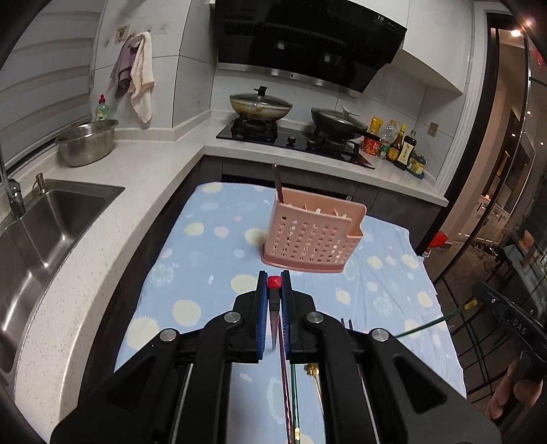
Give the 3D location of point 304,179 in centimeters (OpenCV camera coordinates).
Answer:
(12.6, -17.6, 86.9)

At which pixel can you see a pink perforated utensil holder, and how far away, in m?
[312,236], 0.375 m

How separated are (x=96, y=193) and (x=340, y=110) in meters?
1.37

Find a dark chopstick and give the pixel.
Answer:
(277,183)

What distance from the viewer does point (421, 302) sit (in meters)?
0.40

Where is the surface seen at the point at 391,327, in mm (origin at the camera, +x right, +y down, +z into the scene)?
(240, 216, 341)

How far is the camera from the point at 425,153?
1.12 m

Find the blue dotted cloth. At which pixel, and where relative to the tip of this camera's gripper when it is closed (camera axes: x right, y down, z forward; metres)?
(212, 246), offset (-0.130, 0.018, 0.298)

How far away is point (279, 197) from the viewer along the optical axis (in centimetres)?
34.4

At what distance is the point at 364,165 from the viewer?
0.93m

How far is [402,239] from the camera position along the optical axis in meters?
0.60

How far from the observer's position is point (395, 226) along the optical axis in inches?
25.23

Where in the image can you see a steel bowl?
[87,142]

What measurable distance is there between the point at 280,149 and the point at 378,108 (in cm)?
90.5

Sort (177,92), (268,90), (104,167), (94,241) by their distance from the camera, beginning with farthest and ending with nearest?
(268,90)
(177,92)
(104,167)
(94,241)

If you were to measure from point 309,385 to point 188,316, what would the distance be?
22.0 cm

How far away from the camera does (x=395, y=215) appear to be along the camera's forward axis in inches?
39.14

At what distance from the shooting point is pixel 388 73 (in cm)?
100.7

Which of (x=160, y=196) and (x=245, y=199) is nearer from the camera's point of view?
(x=160, y=196)

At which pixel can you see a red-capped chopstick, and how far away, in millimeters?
(274, 282), 120 millimeters

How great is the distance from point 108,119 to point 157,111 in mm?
270

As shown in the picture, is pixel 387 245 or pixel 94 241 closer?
pixel 94 241

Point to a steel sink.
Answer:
(41, 232)
